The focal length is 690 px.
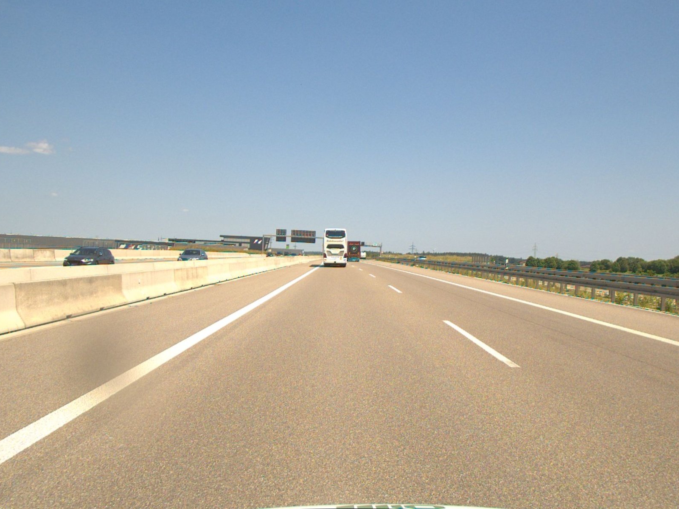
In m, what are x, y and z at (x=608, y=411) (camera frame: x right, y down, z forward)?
(2.68, 1.49, 6.79)

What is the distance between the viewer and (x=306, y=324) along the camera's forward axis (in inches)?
572

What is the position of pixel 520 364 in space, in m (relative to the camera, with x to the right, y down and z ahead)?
(2.54, 1.48, 9.56)

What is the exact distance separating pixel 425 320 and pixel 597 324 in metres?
3.91

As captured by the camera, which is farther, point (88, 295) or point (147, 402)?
point (88, 295)

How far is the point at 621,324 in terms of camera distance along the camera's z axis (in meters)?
15.6

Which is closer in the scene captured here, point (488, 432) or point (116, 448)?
point (116, 448)

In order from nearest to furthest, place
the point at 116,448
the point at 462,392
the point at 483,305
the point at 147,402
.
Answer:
the point at 116,448 → the point at 147,402 → the point at 462,392 → the point at 483,305

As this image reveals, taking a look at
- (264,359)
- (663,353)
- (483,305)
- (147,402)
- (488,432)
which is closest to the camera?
(488,432)

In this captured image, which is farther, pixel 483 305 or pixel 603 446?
pixel 483 305

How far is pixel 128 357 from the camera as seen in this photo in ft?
32.2

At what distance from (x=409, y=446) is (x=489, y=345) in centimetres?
624

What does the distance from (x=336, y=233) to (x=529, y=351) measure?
6213cm

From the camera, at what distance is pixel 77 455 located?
5.17m

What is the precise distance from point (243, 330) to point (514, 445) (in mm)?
8528

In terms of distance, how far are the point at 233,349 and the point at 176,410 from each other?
402 cm

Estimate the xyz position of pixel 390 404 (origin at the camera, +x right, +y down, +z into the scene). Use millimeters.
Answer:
(510, 1442, 6899)

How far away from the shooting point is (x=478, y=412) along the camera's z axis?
261 inches

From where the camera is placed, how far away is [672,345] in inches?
474

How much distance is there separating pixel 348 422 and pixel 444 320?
32.3 feet

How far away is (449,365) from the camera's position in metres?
9.34

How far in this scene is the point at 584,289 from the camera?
29718mm

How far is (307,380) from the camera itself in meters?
8.29
